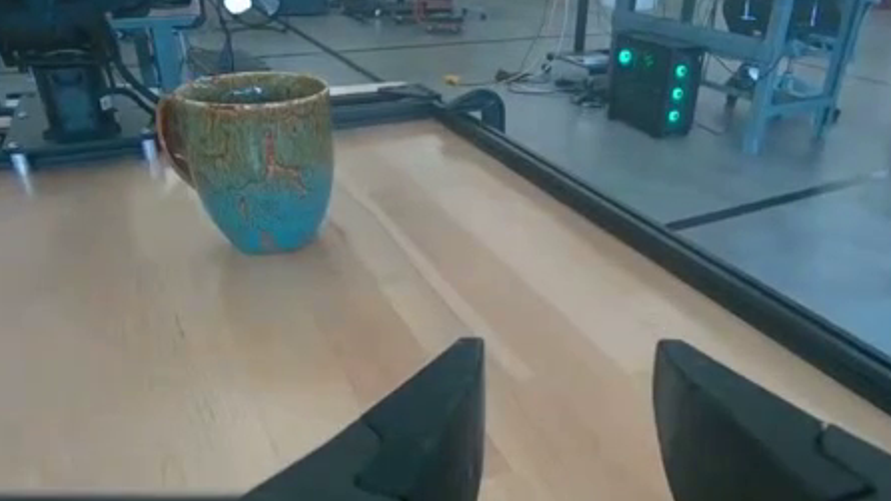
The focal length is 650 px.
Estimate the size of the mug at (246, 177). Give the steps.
Physical size ≈ 13.6 cm
Endpoints: (240, 75), (252, 252)
Size in pixels = √((252 − 240)² + (252 − 75)²) = 177 px
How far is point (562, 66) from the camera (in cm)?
412.5
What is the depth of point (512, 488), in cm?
28.7
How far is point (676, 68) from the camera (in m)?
3.332
